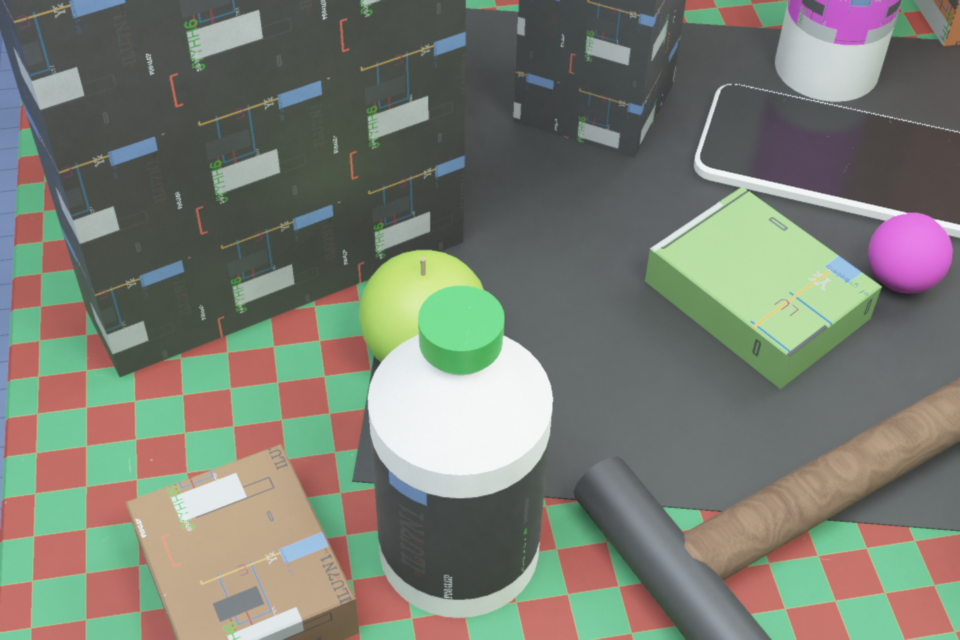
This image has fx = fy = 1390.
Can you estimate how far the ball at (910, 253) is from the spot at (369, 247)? The distance is about 261 mm.
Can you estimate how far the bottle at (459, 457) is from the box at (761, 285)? The distance is about 231 mm.
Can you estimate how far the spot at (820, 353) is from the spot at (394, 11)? The distance is about 260 mm.
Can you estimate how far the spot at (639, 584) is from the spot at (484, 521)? The distance is about 101 mm.
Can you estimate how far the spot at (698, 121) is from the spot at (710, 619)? The distance is about 325 mm.
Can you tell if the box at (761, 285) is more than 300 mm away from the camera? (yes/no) Yes
